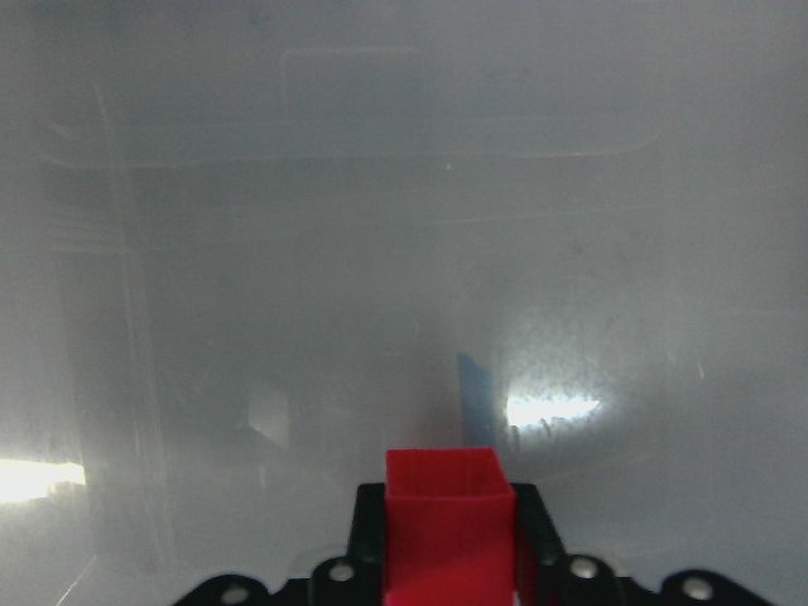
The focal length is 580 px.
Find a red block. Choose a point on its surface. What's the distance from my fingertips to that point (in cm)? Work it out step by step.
Where the fingertips would meet: at (452, 515), depth ≈ 16.0 cm
Red block: at (450, 499), depth ≈ 14.0 cm
Ahead = object depth − fingertip depth = 14.0 − 16.0 = -2.0 cm
Right of the fingertips ≈ -0.2 cm
Down from the fingertips ≈ -1.1 cm
Total distance = √(ahead² + right² + down²) = √((-2.0)² + (-0.2)² + (-1.1)²) = 2.3 cm
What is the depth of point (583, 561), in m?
0.115
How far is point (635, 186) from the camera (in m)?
0.175
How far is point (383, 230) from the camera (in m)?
0.170
